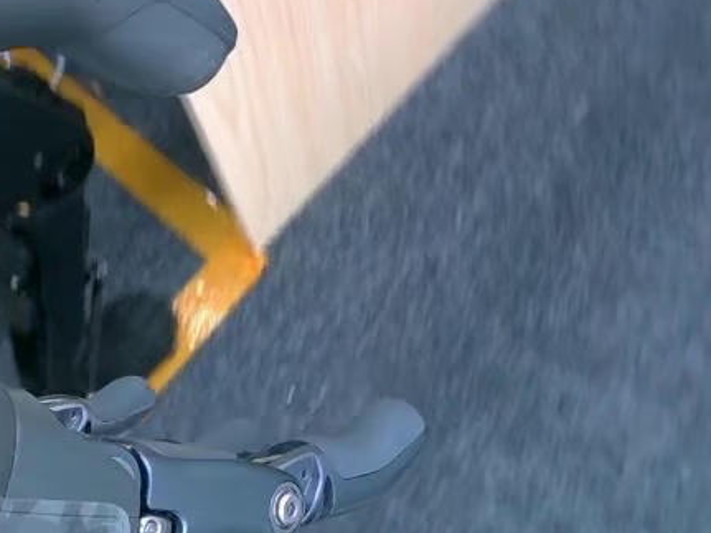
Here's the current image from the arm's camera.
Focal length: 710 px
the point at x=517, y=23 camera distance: 97.4 centimeters
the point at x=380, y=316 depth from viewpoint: 84.4 centimeters
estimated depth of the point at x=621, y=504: 77.3 centimeters
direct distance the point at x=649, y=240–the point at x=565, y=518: 32.5 centimeters
